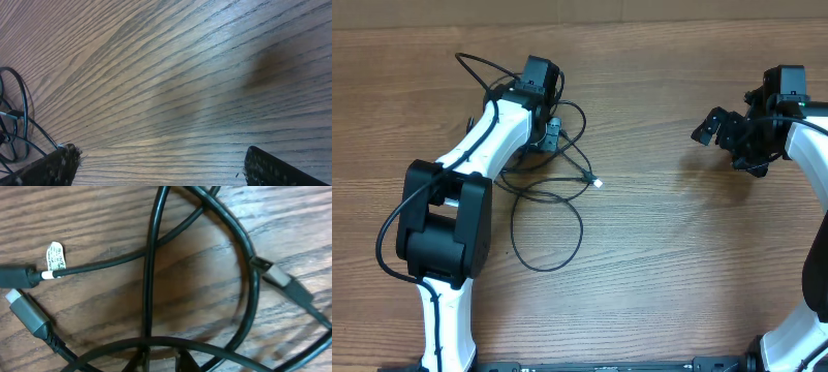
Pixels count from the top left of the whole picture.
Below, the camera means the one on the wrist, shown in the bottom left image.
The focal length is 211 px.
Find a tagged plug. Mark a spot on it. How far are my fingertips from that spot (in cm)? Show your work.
Where the fingertips would meet: at (163, 356), depth ≈ 9.5 cm
Tagged plug: at (15, 276), depth ≈ 10.9 cm
Forward = object depth - fingertip depth = 10.9 - 9.5 = 1.4 cm
Right of the fingertips ≈ -7.7 cm
Down from the fingertips ≈ -3.7 cm
Distance = sqrt(forward^2 + right^2 + down^2) = sqrt(1.4^2 + (-7.7)^2 + (-3.7)^2) = 8.7 cm
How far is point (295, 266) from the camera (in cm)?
10.0
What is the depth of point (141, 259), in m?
0.11
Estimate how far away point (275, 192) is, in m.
0.10
